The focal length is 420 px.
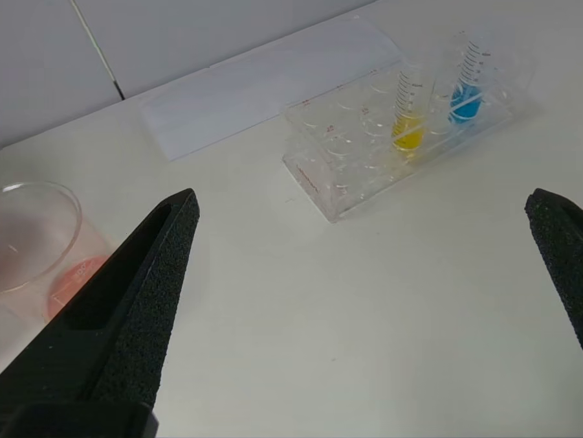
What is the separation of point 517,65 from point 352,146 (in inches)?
9.95

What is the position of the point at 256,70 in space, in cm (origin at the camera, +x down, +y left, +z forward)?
(-17.2, 3.9, 48.7)

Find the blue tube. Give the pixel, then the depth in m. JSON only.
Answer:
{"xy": [466, 83], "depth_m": 0.360}

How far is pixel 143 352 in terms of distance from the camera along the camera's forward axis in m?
0.086

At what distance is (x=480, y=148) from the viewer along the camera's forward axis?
0.413 meters

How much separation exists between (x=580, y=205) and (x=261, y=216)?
301 mm

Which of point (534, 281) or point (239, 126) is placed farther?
point (239, 126)

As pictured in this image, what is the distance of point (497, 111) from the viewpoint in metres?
0.435

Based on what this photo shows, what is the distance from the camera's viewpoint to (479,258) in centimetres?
35.0

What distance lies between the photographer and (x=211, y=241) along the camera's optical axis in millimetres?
379

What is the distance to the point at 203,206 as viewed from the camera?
1.309 feet

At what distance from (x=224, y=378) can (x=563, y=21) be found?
592 millimetres

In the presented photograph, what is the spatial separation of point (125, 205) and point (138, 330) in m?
0.347

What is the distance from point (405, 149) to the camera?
378 millimetres

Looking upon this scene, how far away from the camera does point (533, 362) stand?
302 mm

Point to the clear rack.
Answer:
(334, 179)

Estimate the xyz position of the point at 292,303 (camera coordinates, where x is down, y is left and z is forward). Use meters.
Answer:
(0.069, -0.001, 0.343)

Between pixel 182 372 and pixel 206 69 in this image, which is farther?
pixel 206 69

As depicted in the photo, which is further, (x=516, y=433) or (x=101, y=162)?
(x=101, y=162)
